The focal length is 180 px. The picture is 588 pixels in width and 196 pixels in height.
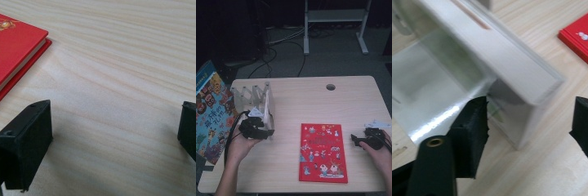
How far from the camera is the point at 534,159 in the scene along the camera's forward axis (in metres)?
0.168

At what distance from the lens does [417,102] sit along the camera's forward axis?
202 mm

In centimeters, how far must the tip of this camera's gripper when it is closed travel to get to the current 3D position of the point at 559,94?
9.9

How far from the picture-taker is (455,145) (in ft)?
0.246

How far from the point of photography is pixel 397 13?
0.198m

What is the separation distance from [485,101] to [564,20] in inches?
8.18

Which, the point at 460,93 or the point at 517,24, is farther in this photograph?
the point at 517,24

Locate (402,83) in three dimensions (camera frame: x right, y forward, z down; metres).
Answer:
(-0.097, 0.213, -0.016)

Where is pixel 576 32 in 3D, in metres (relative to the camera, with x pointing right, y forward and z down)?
(0.110, 0.214, -0.085)

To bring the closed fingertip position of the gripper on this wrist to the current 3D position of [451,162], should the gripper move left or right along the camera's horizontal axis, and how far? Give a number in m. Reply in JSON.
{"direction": "left", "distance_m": 0.038}

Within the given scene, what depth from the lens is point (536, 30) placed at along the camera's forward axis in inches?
9.18

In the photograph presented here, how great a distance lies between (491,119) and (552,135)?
2.58 inches

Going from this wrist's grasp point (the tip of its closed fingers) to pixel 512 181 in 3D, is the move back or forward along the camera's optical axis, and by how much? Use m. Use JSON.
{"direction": "forward", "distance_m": 0.052}

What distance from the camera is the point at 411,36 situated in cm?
23.9

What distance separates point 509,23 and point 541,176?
0.196 meters

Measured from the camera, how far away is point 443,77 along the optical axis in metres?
0.212

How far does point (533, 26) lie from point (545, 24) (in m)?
0.019

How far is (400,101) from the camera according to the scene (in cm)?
20.4

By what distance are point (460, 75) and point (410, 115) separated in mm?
66

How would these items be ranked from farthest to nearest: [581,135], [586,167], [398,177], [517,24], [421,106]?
[517,24], [421,106], [586,167], [581,135], [398,177]

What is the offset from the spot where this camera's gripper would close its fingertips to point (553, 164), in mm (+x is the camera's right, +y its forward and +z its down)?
(35, 54, 57)

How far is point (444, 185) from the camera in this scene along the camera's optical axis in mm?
52

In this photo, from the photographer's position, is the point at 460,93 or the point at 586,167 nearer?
the point at 586,167

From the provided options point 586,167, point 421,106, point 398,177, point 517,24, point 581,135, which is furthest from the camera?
point 517,24

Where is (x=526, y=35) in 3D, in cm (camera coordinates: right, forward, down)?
(4.9, 23.1, -8.3)

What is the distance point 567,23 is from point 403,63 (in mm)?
218

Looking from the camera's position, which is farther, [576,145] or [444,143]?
[576,145]
